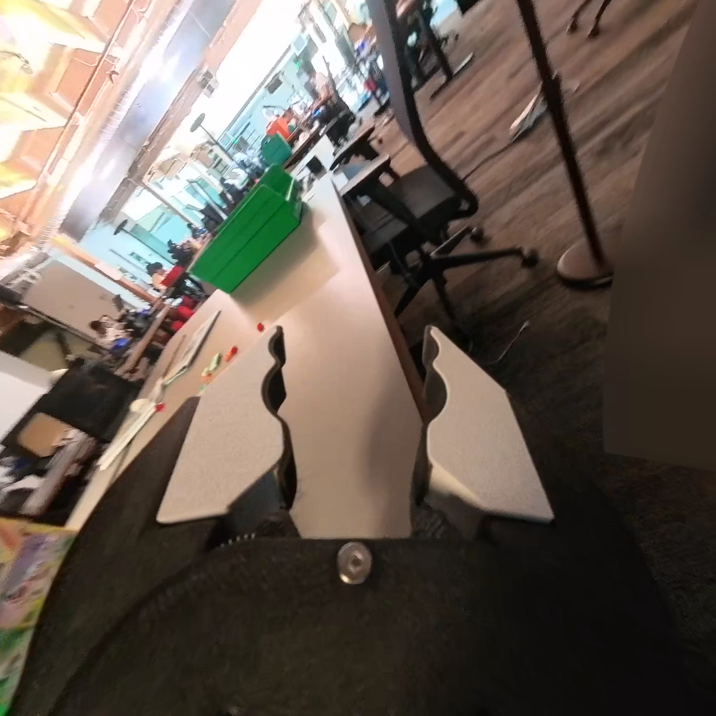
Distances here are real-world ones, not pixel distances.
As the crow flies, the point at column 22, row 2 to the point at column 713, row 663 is 6.33 m.
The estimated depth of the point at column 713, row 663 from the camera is 0.50 m.
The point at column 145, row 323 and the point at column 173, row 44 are 4.63 m apart.
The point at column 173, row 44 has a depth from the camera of 4.63 m.
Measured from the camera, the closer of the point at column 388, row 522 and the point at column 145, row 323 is the point at column 388, row 522.
